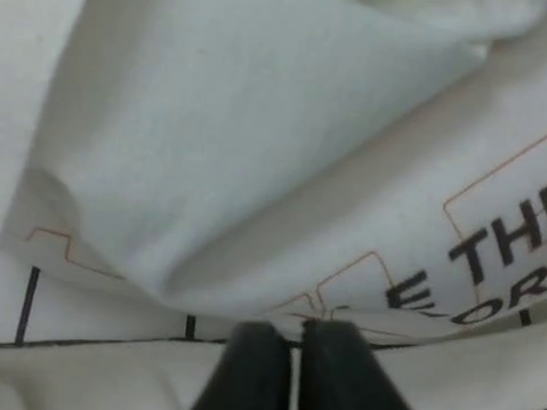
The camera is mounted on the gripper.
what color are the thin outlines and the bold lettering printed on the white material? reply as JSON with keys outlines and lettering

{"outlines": "orange-brown", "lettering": "black"}

Depth estimate for the point at pixel 271,96, please. Use metres.

0.192 m

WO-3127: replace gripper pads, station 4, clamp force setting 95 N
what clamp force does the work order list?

95 N

What's the z-distance of the spot at pixel 387,242 from the camera (metres)?

0.218 m

what is distance of the spot at pixel 58,272 to the camera
Use metres.

0.244 m

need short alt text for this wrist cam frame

Gripper over crumpled printed white material

Hey, which is nearer the camera, the spot at pixel 254,113 or the spot at pixel 57,311?

The spot at pixel 254,113

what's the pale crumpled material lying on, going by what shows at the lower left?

a white surface with black lines

